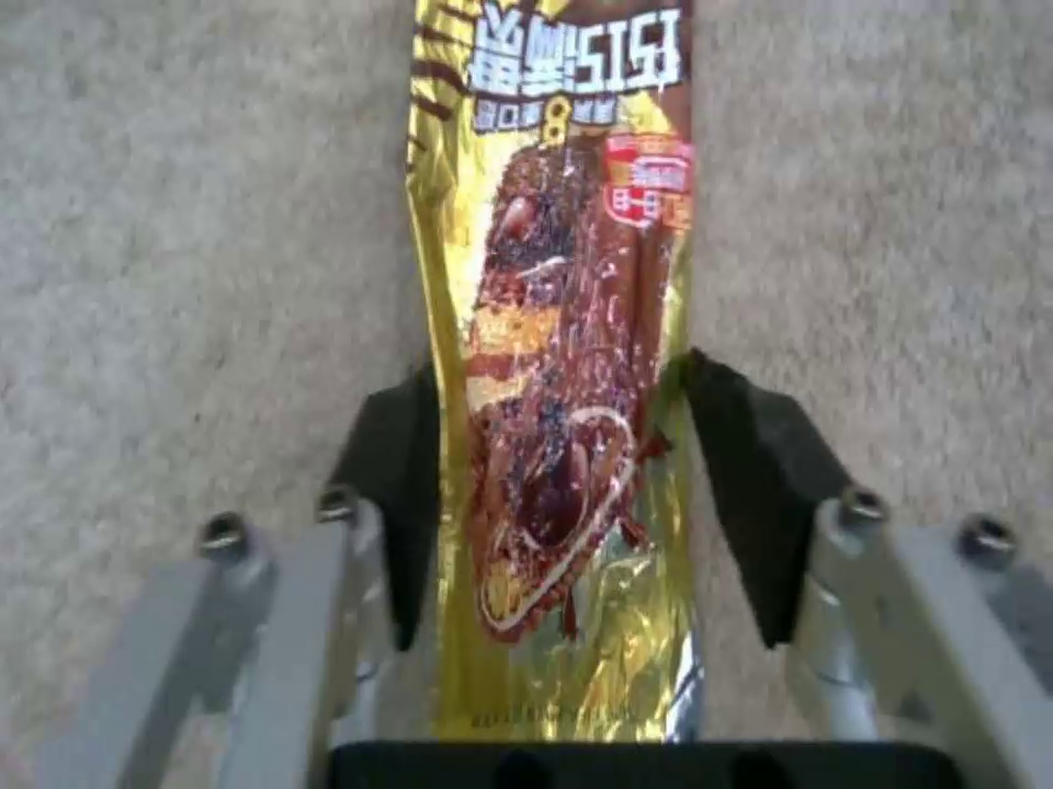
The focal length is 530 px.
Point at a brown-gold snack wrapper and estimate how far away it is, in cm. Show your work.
Location: (561, 330)
Edge pixels: (437, 371), (687, 369)
Span in pixels = sqrt((687 - 437)^2 + (371 - 369)^2) = 250 px
Real span ≈ 5.7 cm
Distance from the camera = focal length * real span / span in pixels = 530 * 5.7 / 250 = 12.1 cm
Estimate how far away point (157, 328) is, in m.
0.120
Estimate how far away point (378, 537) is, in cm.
8.2
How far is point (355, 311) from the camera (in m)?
0.125
